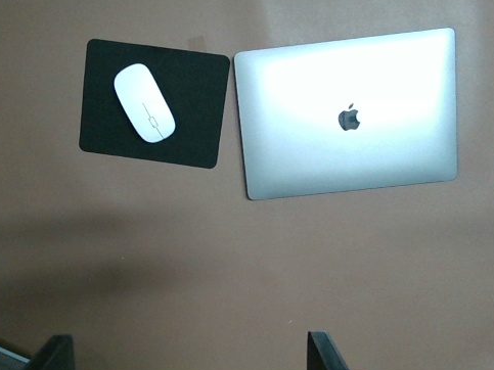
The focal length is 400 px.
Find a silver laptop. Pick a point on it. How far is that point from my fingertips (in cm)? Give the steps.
Where the fingertips would meet: at (193, 342), depth ≈ 16.4 cm
Silver laptop: at (343, 116), depth ≈ 55.9 cm
Ahead = object depth − fingertip depth = 55.9 − 16.4 = 39.5 cm
Right of the fingertips ≈ 18.7 cm
Down from the fingertips ≈ -17.0 cm
Straight-line distance = √(ahead² + right² + down²) = √(39.5² + 18.7² + (-17.0)²) = 46.9 cm
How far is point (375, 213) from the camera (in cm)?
58.5
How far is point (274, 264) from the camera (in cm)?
60.4
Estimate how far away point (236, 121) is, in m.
0.571
